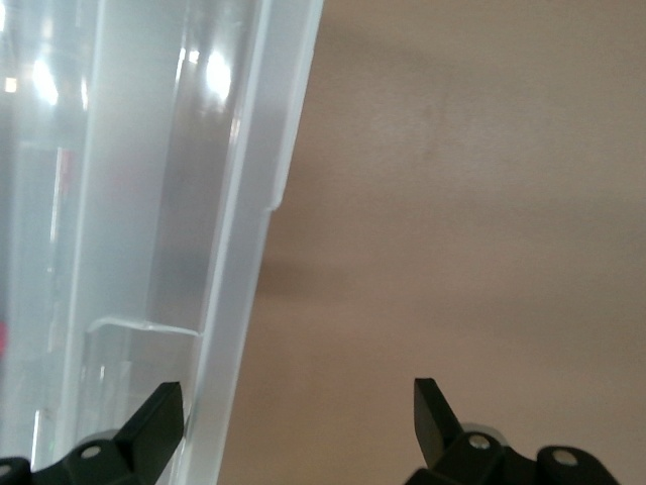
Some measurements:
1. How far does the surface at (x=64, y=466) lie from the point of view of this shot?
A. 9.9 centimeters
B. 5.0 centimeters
A
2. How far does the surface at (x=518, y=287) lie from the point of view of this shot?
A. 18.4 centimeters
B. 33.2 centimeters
B
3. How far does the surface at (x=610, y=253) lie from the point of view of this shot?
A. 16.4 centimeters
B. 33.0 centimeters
B
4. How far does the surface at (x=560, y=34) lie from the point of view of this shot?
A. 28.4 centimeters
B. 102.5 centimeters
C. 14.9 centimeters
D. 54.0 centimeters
A
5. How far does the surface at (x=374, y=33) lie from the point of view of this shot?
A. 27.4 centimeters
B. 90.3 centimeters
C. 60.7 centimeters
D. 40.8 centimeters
A
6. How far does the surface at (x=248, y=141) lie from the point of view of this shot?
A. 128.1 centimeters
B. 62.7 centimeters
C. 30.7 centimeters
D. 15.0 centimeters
D
